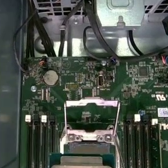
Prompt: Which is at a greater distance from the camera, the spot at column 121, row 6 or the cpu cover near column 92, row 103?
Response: The cpu cover near column 92, row 103.

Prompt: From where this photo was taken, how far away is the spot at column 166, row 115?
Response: Approx. 30.5cm.

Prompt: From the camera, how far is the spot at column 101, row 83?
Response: Approx. 30.2cm.

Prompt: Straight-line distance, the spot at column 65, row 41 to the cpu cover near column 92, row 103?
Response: Approx. 9.5cm.

